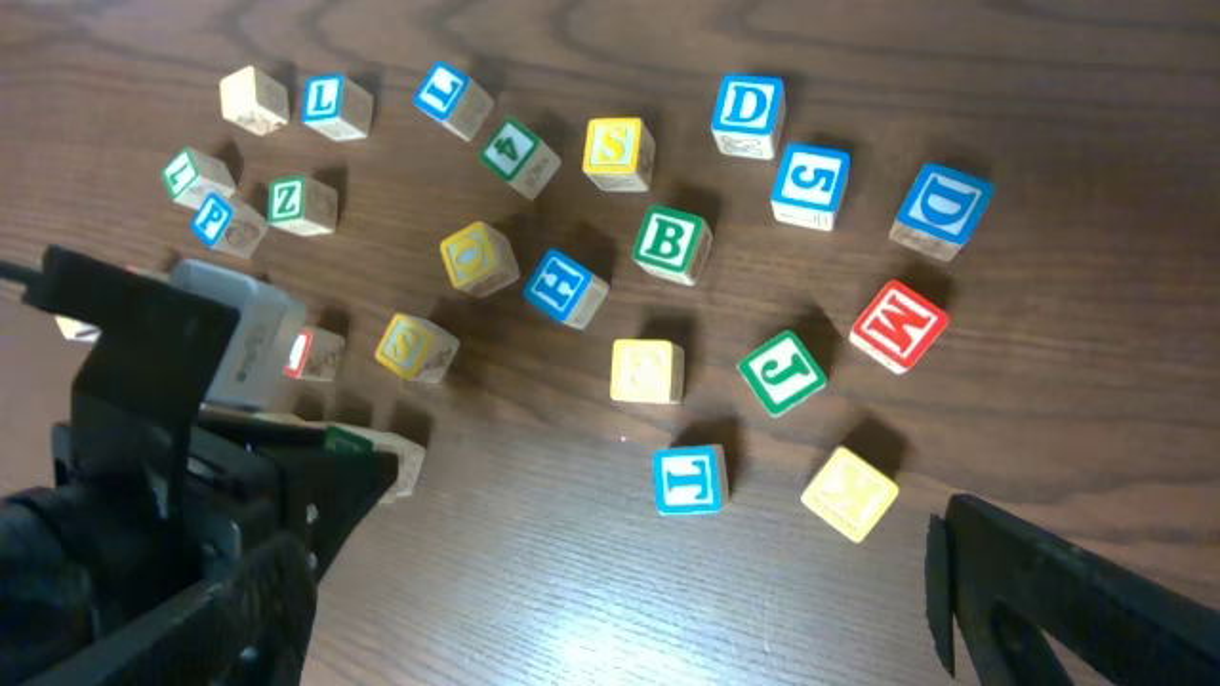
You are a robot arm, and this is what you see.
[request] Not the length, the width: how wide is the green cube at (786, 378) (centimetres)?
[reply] Around 3.0 cm across.
